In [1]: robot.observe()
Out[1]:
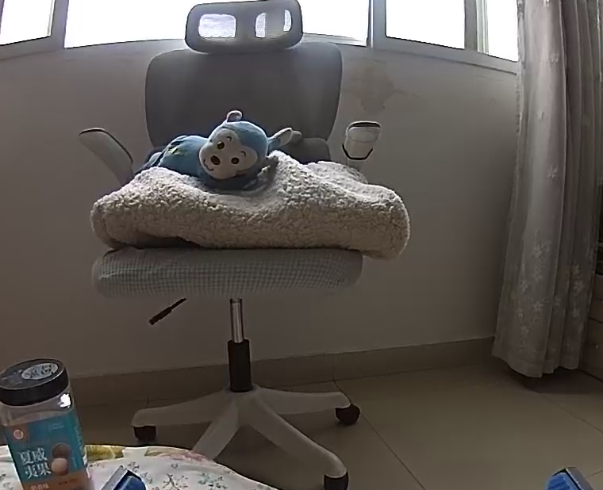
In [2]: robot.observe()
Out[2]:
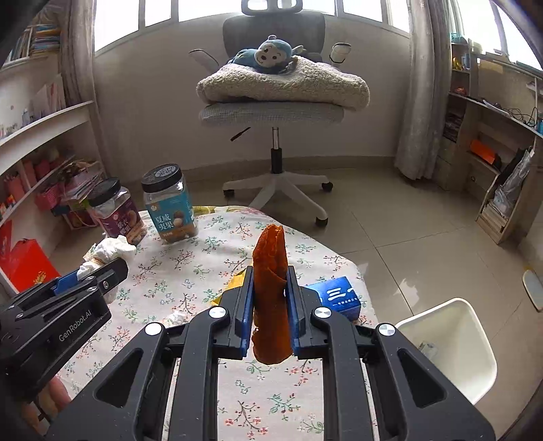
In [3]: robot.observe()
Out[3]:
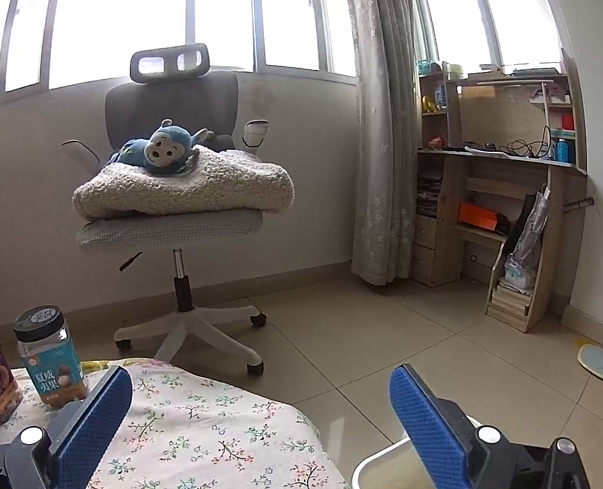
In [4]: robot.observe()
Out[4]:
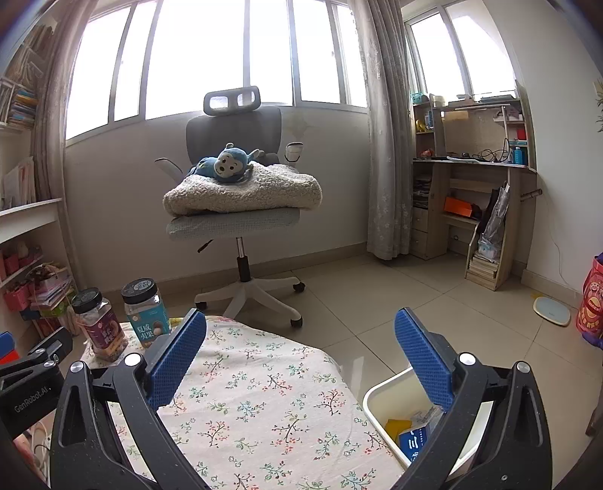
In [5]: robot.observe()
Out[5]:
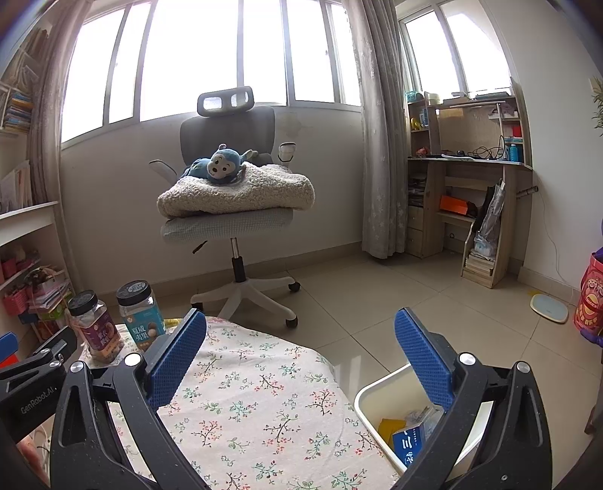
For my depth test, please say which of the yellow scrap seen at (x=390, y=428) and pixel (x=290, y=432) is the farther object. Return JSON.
{"value": "yellow scrap seen at (x=390, y=428)"}
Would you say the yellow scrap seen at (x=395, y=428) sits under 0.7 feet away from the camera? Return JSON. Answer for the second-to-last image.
{"value": false}
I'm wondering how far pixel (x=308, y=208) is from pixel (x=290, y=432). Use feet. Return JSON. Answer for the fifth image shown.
{"value_ft": 2.2}
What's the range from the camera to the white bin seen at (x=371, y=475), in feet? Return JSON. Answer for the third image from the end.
{"value_ft": 1.1}
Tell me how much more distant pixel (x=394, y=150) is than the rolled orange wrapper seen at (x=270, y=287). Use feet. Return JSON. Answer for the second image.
{"value_ft": 4.0}
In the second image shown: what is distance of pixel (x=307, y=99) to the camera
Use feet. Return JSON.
{"value_ft": 1.8}
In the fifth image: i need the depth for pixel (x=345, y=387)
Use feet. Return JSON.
{"value_ft": 2.1}
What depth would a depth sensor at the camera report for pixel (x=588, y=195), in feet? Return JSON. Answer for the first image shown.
{"value_ft": 4.5}
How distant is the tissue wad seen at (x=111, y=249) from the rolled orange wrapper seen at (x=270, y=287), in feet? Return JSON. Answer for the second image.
{"value_ft": 0.4}
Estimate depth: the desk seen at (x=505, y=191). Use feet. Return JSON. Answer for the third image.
{"value_ft": 4.6}
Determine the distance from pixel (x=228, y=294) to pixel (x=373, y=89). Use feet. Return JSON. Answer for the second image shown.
{"value_ft": 4.9}
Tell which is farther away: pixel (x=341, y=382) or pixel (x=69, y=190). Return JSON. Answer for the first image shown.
{"value": "pixel (x=341, y=382)"}
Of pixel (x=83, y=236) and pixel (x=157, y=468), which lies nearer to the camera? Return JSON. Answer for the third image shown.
{"value": "pixel (x=157, y=468)"}
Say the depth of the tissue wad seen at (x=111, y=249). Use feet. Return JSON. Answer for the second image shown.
{"value_ft": 0.4}
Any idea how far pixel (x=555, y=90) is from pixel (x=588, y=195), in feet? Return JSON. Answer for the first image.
{"value_ft": 1.2}
